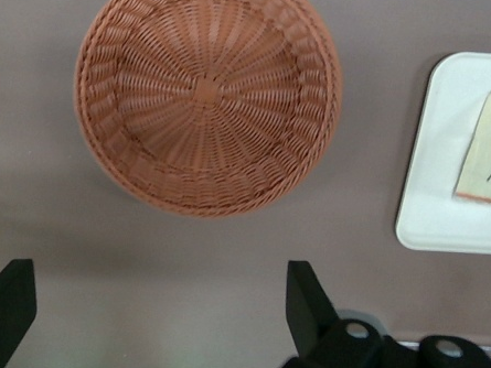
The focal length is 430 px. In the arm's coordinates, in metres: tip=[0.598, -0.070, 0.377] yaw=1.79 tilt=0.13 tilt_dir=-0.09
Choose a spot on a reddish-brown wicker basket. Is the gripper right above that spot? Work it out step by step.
Reddish-brown wicker basket: pixel (207, 87)
Going straight down, the gripper lands at: (196, 85)
Error right in the image ~ 0.014 m
Error up in the image ~ -0.002 m
Image right, in the arm's axes = (cos(yaw), sin(yaw)) = (cos(1.79), sin(1.79)) = (-0.217, 0.976)
Image up, in the arm's axes = (-sin(yaw), cos(yaw)) = (-0.976, -0.217)
Move = error right * image right + error up * image up = 0.014 * (-0.217, 0.976) + (-0.002) * (-0.976, -0.217) = (-0.001, 0.014) m
Goal = tip + move = (0.598, -0.070) + (-0.001, 0.014) = (0.597, -0.056) m
Distance to move = sqrt((-0.001)**2 + 0.014**2) = 0.014 m
Lined up (within 0.02 m)? 0.014 < 0.02, so yes
